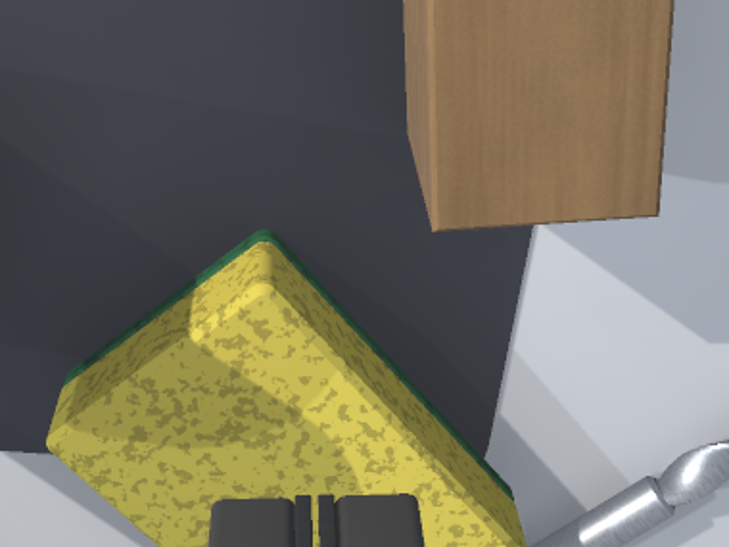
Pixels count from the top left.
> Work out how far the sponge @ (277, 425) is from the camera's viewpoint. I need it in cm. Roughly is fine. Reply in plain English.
About 29 cm from the camera.
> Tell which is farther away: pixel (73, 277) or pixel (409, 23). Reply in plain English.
Looks like pixel (73, 277).
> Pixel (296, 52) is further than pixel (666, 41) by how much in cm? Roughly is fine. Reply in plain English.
Depth difference is 6 cm.
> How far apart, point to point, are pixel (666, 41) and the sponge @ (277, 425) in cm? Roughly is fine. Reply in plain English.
I get 13 cm.
